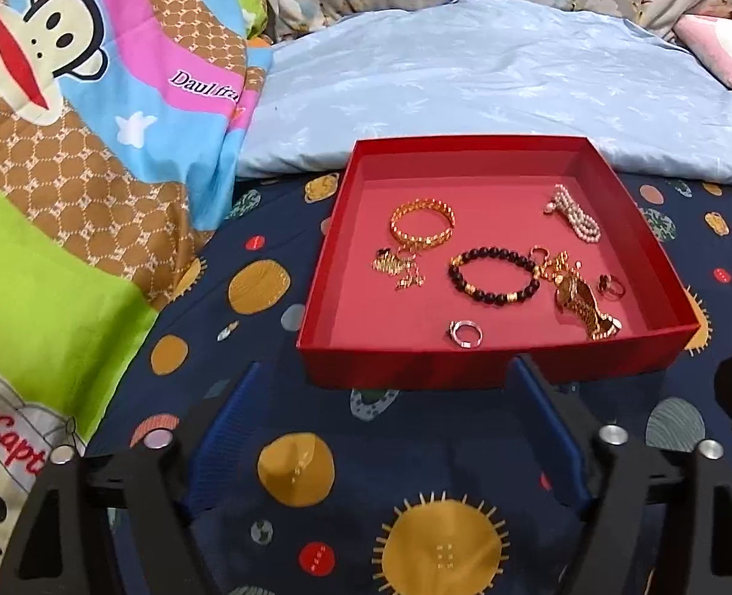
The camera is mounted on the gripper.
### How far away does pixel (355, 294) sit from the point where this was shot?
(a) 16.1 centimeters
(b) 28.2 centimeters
(b) 28.2 centimeters

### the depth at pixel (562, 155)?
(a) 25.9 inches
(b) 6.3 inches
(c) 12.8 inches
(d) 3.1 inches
(c) 12.8 inches

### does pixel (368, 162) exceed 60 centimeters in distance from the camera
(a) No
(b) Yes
(a) No

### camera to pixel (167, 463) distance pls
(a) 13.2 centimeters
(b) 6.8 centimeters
(b) 6.8 centimeters

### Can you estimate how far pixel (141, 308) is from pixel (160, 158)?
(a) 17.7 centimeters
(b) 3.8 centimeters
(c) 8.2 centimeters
(a) 17.7 centimeters

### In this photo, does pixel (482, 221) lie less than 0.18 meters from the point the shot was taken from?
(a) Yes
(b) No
(b) No

